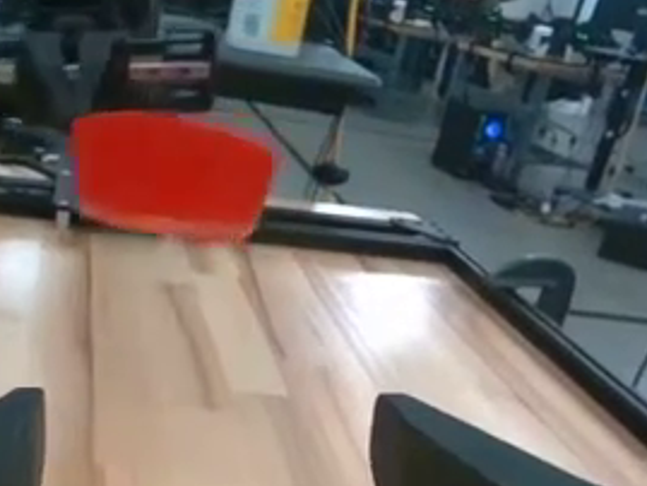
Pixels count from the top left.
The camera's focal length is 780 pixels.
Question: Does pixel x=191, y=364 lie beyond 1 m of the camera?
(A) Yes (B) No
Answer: B

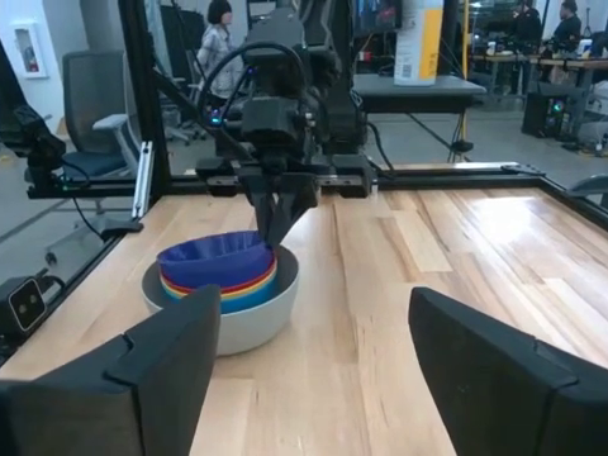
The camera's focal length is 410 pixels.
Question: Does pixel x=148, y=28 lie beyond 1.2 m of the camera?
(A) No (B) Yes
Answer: A

